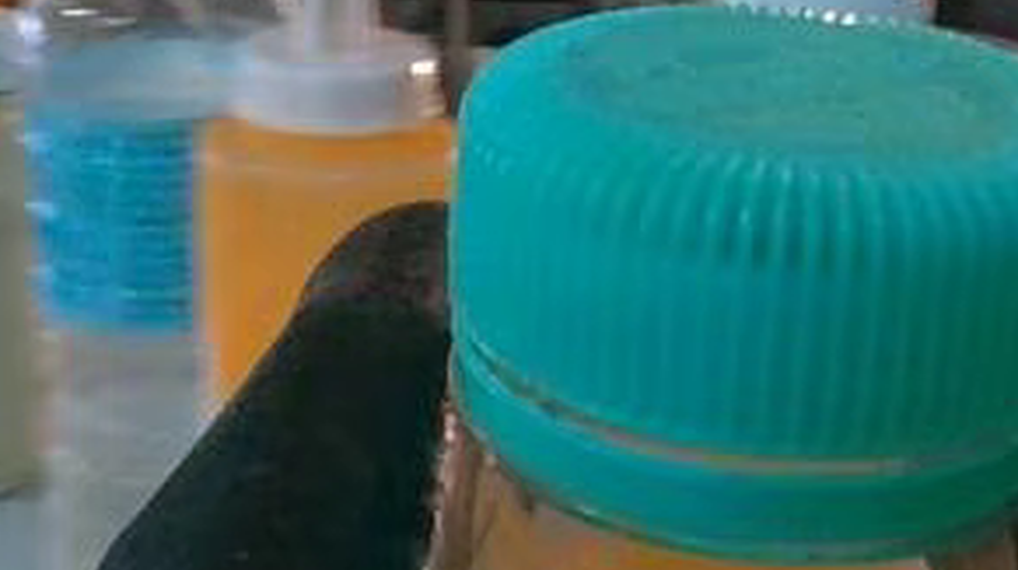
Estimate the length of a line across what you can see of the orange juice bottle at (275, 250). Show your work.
Actual size: about 7.4 cm
Endpoints: (207, 376), (394, 31)
Size in pixels = sqrt((394 - 207)^2 + (376 - 31)^2) = 392 px
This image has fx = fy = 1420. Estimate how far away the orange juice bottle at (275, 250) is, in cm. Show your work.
Distance from the camera = focal length * actual size / size in pixels = 1420 * 7.4 / 392 = 26.8 cm
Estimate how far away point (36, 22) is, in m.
0.316
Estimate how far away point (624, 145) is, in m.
0.060
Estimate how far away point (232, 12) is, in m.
0.309
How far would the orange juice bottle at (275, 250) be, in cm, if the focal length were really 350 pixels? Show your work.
Distance from the camera = focal length * actual size / size in pixels = 350 * 7.4 / 392 = 6.6 cm
